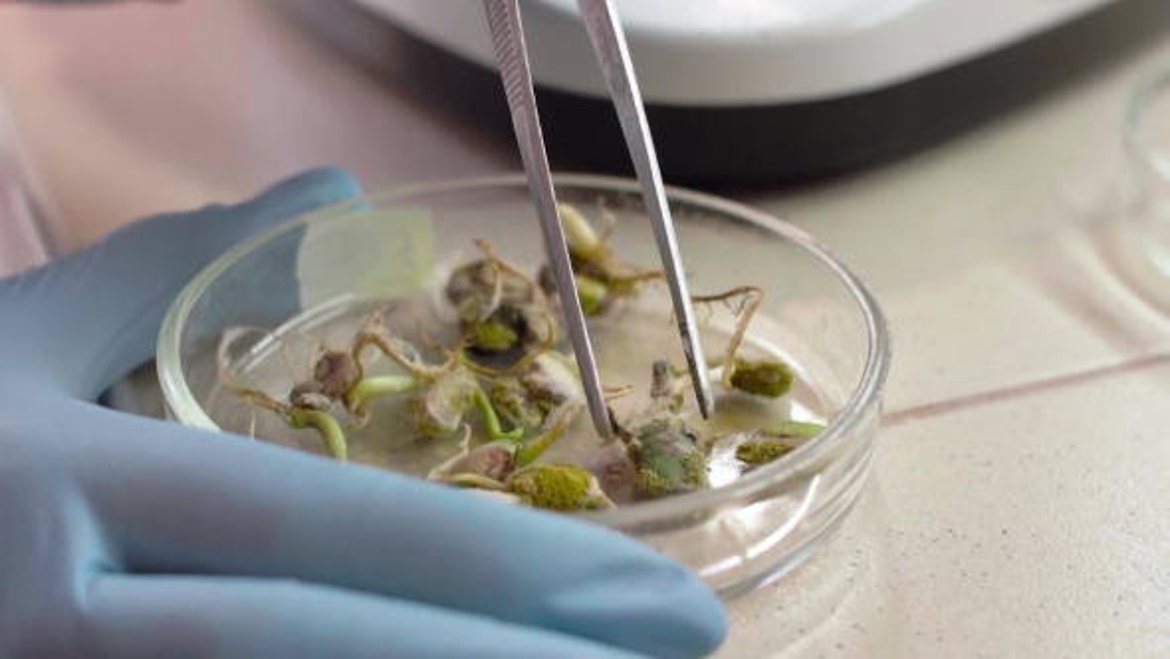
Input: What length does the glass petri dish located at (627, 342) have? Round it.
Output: I'd say 0.10 metres.
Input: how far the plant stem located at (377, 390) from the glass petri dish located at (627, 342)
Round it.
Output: Straight line: 0.04 metres.
